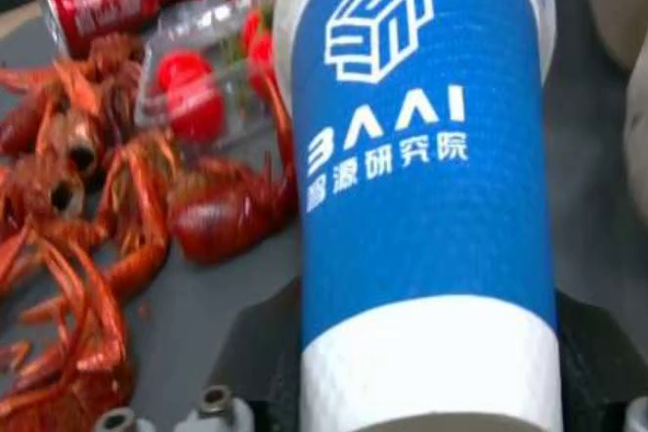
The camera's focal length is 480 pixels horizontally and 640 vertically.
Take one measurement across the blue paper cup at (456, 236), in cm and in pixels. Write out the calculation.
Actual span ≈ 5.1 cm
Edge pixels: (303, 239), (549, 235)
Span in the image = √((549 − 303)² + (239 − 235)²) = 246 px
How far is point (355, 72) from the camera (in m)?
0.101
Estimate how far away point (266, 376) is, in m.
0.087
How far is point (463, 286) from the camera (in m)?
0.082
